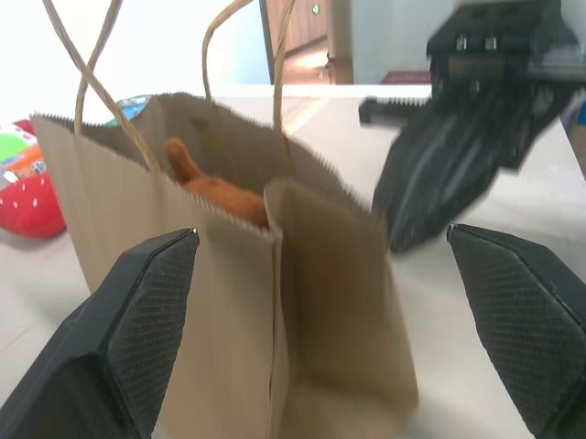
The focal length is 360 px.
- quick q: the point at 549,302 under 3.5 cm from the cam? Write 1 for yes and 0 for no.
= 0
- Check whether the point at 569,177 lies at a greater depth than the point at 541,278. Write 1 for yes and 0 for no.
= 1
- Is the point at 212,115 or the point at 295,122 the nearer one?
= point at 212,115
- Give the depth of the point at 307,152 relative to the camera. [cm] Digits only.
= 18.5
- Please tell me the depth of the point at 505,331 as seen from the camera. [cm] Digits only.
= 7.6
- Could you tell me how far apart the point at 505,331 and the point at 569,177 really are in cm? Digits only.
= 37.5
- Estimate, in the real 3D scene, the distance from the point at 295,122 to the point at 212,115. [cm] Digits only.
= 38.8
